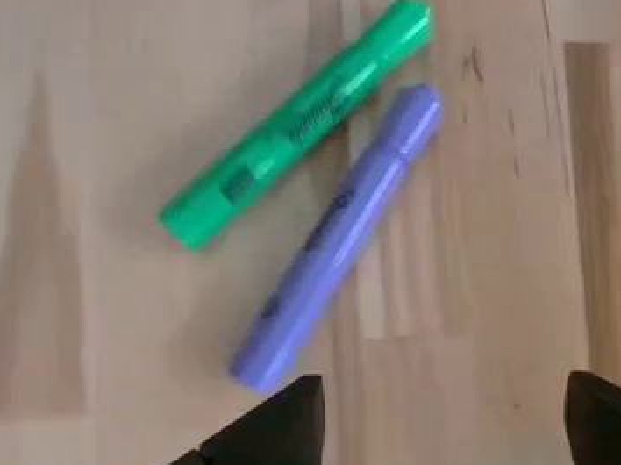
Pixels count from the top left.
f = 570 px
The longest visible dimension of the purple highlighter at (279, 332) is twelve centimetres.
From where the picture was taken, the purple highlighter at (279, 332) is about nineteen centimetres away.
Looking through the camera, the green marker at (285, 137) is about nineteen centimetres away.
